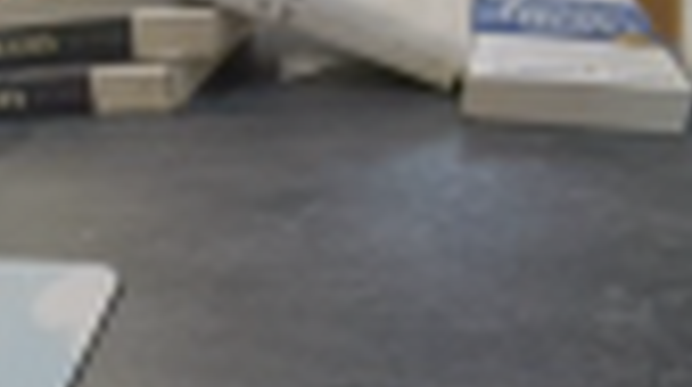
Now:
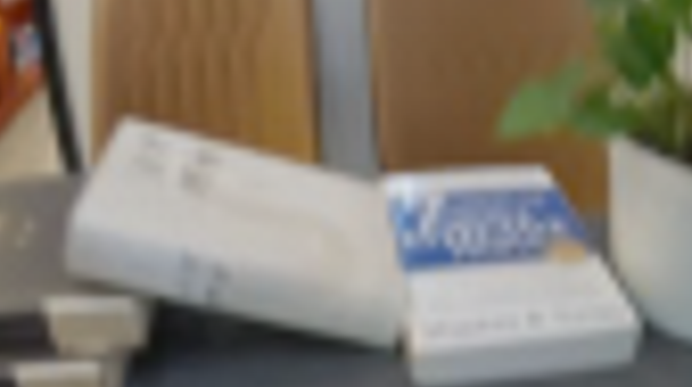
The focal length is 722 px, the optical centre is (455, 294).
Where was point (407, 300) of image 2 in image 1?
[471, 46]
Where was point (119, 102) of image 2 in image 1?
out of view
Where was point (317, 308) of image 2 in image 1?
[381, 37]
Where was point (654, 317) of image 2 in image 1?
out of view
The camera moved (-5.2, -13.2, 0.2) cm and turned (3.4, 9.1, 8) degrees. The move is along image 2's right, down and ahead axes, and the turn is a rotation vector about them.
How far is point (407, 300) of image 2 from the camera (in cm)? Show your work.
Same point in image 1: (471, 46)
Lens distortion: too large to triangulate
Depth ≈ 44.9 cm
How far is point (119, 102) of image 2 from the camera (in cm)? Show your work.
Same point in image 1: out of view, so can't triangulate
Depth ≈ 115.7 cm
